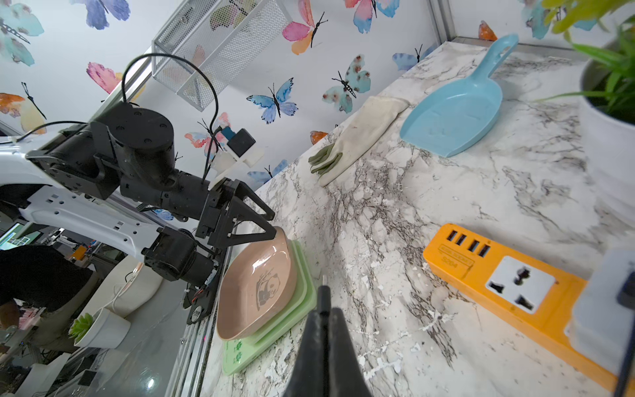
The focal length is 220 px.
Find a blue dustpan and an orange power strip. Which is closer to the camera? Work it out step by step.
Blue dustpan: at (455, 116), depth ≈ 37.0 cm
Orange power strip: at (464, 257), depth ≈ 21.4 cm
Comparison: 21.4 < 37.0
Closer to the camera: orange power strip
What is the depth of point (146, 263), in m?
0.425
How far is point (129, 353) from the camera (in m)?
0.565
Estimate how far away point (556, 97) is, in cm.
28.7
